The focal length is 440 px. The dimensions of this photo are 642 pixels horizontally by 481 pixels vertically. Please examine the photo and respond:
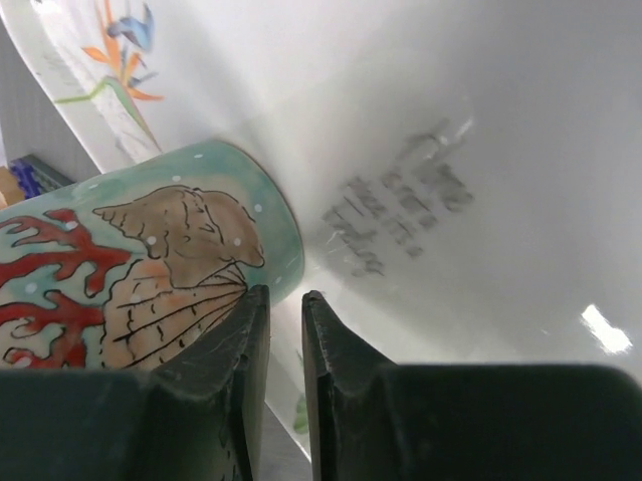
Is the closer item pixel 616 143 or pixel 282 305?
pixel 616 143

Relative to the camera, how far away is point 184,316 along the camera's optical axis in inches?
5.05

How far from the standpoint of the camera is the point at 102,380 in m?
0.032

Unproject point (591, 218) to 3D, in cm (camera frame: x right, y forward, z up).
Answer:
(5.6, 9.4, 0.5)

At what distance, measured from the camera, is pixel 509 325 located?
0.121 m

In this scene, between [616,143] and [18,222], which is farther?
[18,222]

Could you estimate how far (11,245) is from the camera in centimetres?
10.7

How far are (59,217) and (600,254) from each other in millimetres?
135

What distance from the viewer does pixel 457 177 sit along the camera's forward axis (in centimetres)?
11.0

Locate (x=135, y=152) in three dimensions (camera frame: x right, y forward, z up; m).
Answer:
(-0.104, 0.236, 0.049)

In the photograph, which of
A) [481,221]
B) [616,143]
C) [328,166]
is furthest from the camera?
[328,166]

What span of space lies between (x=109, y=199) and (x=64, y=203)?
0.012 metres

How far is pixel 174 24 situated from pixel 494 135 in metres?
0.122

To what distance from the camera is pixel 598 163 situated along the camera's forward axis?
8.8 centimetres

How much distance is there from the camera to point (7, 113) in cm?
39.9

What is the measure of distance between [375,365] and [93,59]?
8.67 inches

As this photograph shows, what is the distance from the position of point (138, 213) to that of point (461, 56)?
99mm

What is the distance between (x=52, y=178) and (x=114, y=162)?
0.580 feet

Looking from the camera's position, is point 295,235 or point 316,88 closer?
point 316,88

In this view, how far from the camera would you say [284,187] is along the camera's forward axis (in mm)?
157

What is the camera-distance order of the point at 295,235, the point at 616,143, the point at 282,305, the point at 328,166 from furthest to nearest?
the point at 282,305 > the point at 295,235 > the point at 328,166 > the point at 616,143

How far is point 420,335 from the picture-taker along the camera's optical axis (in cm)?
14.7

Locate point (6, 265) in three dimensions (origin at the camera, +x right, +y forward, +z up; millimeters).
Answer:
(-79, 104, -6)
